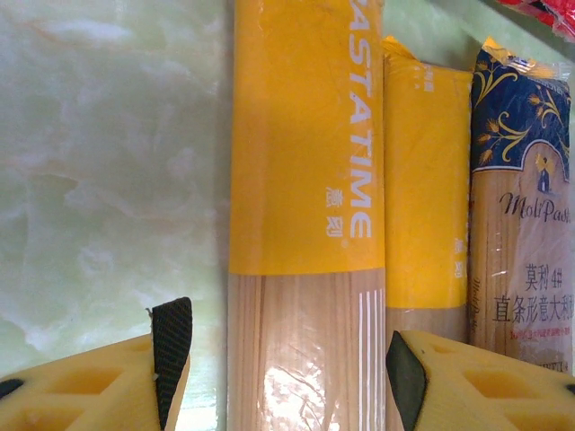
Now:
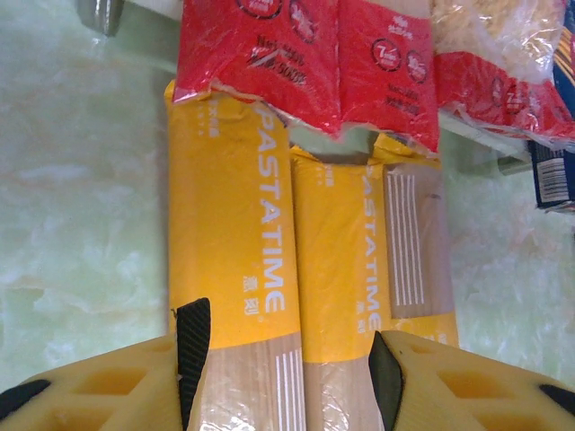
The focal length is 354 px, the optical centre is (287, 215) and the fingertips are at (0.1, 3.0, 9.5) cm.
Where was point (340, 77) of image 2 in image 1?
out of view
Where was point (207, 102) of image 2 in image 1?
out of view
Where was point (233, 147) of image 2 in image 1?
[319, 17]
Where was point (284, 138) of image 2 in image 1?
[378, 21]
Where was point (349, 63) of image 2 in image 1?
out of view
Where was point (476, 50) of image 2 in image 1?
out of view
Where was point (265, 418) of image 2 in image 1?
[344, 368]
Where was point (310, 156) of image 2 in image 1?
[405, 52]
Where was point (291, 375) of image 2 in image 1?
[374, 319]
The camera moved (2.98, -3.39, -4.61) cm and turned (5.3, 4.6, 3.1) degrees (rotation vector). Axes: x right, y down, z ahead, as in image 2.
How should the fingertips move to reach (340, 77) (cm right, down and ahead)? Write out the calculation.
In image 1: out of view, so can't triangulate
Estimated depth ~ 19.4 cm
Right of the camera = (x - centre x) * depth / focal length = (340 - 287) * 19.4 / 354 = 2.9 cm
Down from the camera = (y - centre y) * depth / focal length = (77 - 215) * 19.4 / 354 = -7.6 cm
Offset = (right, down, depth) - fingertips = (2.9, -7.6, 19.4) - (0.1, 3.0, 9.5) = (2.8, -10.6, 9.9) cm
Between the fingers? no
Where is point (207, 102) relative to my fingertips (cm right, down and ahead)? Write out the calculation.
In image 1: out of view, so can't triangulate
Estimated depth ~ 21.1 cm
Right of the camera = (x - centre x) * depth / focal length = (207 - 287) * 21.1 / 354 = -4.8 cm
Down from the camera = (y - centre y) * depth / focal length = (102 - 215) * 21.1 / 354 = -6.7 cm
Offset = (right, down, depth) - fingertips = (-4.8, -6.7, 21.1) - (0.1, 3.0, 9.5) = (-4.9, -9.7, 11.6) cm
Between the fingers? no
